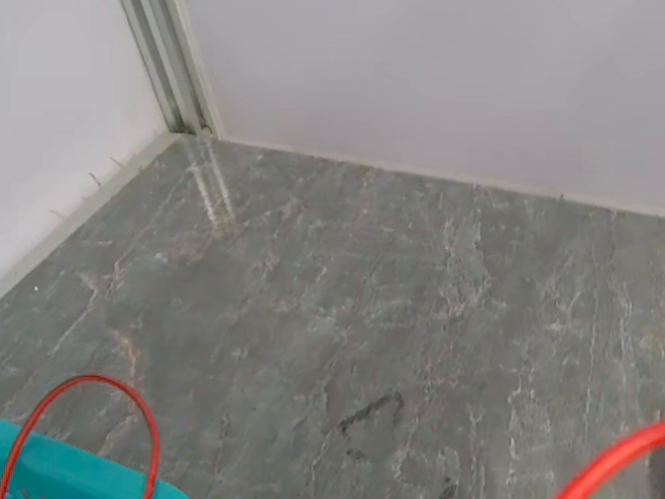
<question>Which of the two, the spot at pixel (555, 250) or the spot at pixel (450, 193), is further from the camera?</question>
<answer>the spot at pixel (450, 193)</answer>
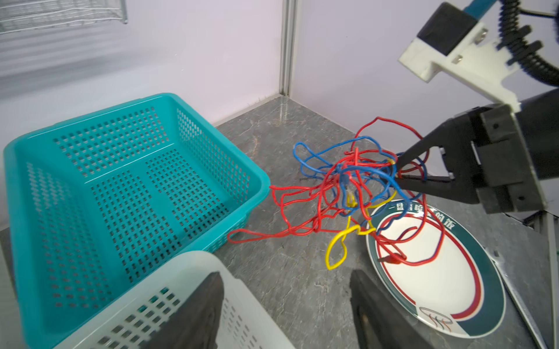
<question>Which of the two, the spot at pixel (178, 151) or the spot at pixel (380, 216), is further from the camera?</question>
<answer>the spot at pixel (178, 151)</answer>
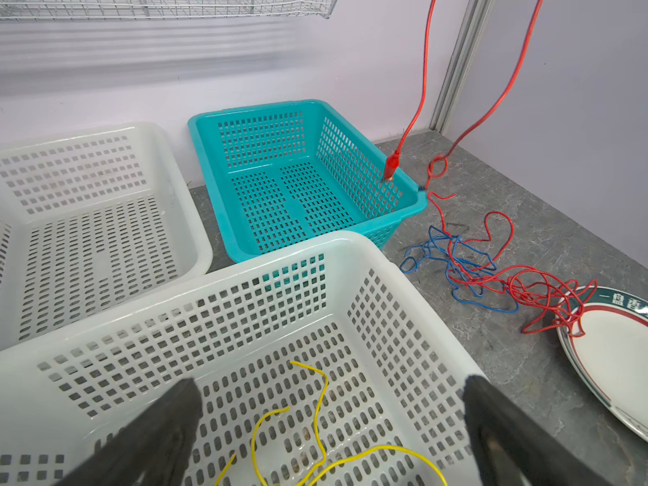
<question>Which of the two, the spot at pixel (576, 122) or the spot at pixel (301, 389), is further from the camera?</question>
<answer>the spot at pixel (576, 122)</answer>
